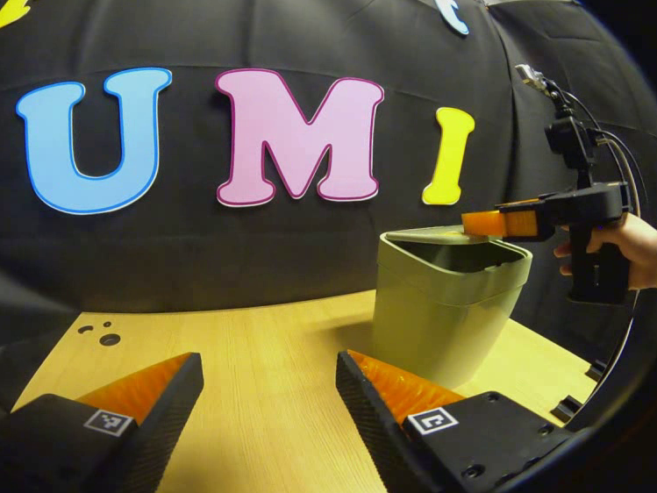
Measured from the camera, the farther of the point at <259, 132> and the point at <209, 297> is the point at <209, 297>.
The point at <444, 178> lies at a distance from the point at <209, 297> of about 0.697 m.
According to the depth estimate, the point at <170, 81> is 0.354 m from the camera.
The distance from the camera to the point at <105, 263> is 0.452 m.
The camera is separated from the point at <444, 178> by 0.713 m.
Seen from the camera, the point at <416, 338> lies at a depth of 0.373 m.
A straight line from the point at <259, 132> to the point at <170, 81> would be 0.204 m long.
